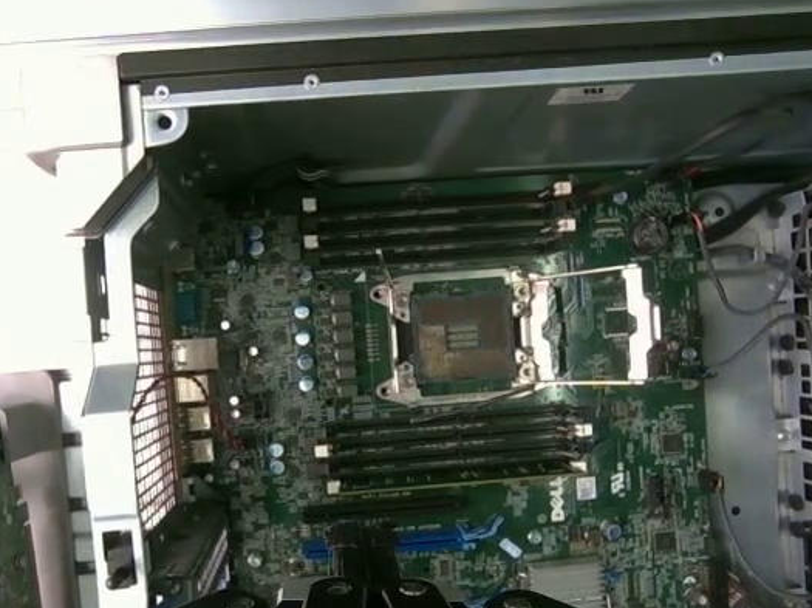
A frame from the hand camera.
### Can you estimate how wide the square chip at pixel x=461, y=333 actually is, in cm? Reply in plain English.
From the image, the width of the square chip at pixel x=461, y=333 is estimated at 5.8 cm.

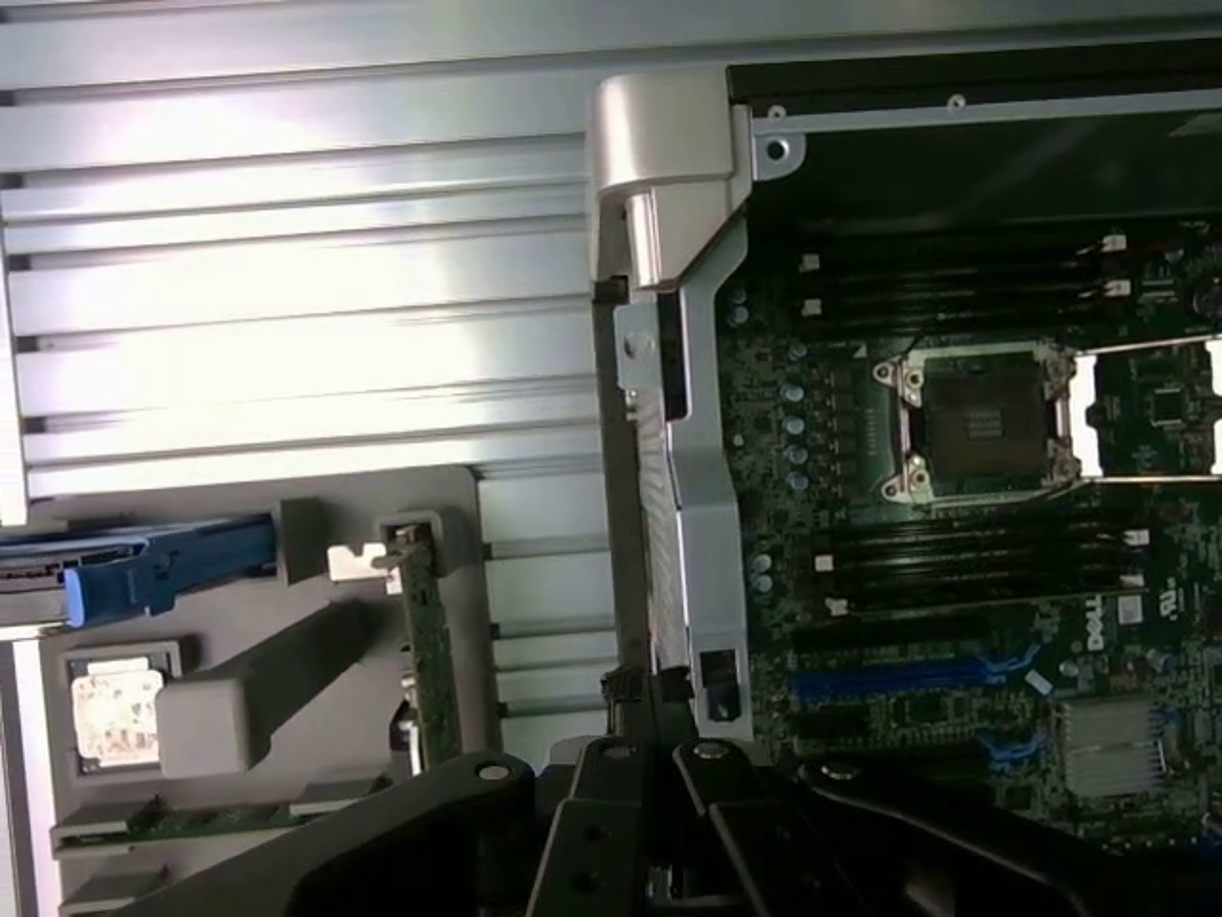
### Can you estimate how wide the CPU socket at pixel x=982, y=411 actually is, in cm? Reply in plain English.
From the image, the width of the CPU socket at pixel x=982, y=411 is estimated at 8.3 cm.

